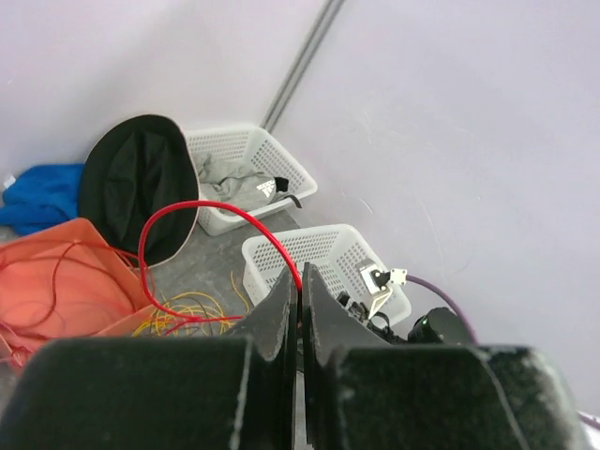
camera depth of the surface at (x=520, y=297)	73 centimetres
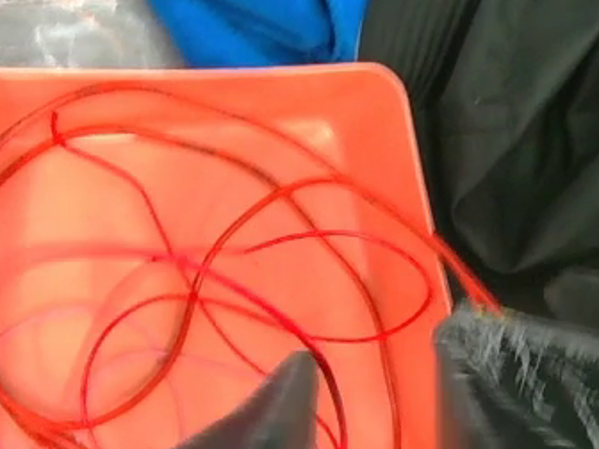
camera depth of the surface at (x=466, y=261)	33 centimetres
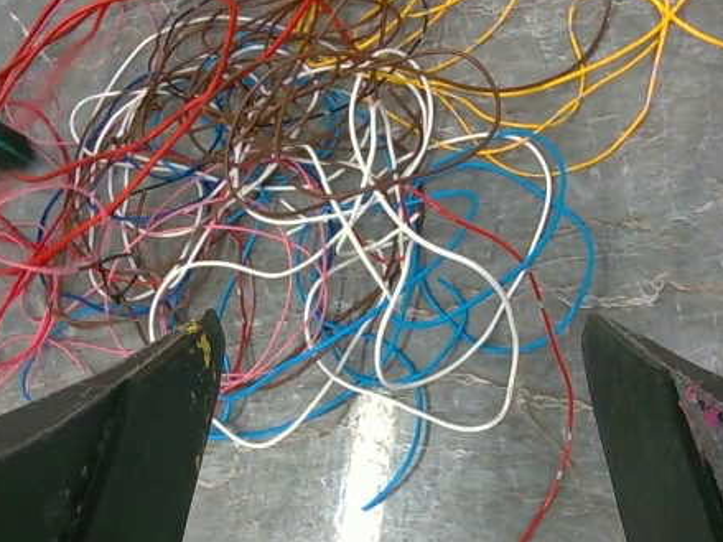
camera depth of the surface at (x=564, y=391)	24 centimetres
